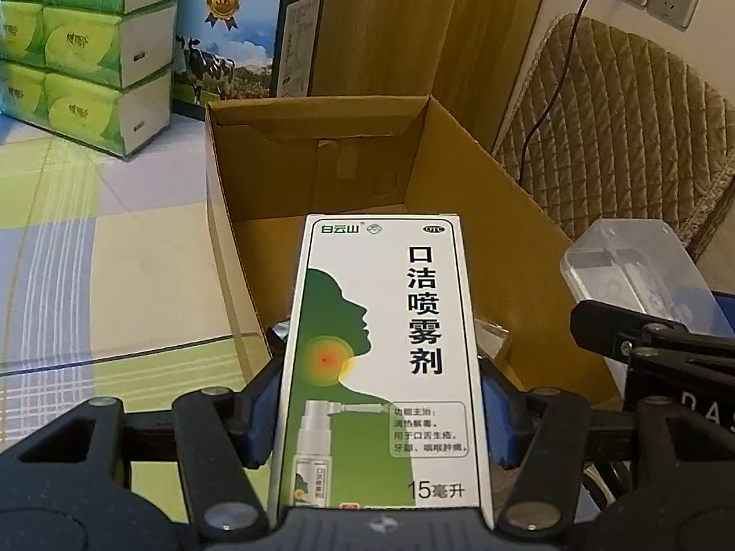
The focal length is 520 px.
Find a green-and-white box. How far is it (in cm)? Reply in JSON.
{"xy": [383, 409], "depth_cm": 12.6}
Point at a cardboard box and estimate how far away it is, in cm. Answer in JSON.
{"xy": [248, 23], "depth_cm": 51.8}
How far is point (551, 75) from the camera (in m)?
0.80
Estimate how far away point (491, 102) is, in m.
0.98
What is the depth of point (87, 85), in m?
0.47
